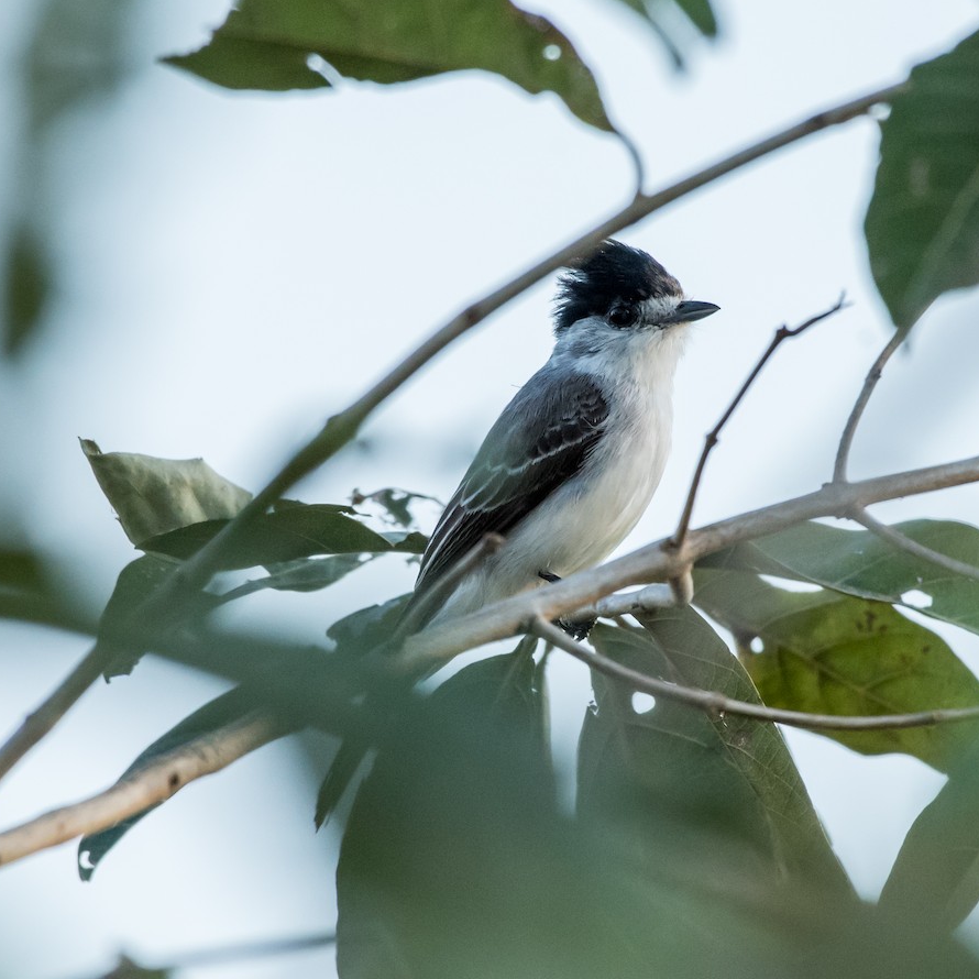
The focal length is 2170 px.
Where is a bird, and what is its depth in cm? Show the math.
Location: (561, 454)
Endpoints: (319, 823), (668, 272)
Apparent size = √((668 - 319)² + (823 - 272)²) = 652 px
Physical size ≈ 12.4 cm
Depth = focal length · physical size / apparent size = 2170 · 12.4 / 652 = 41.3 cm
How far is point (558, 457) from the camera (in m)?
0.41
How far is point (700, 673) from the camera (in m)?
0.28
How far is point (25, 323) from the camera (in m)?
0.17
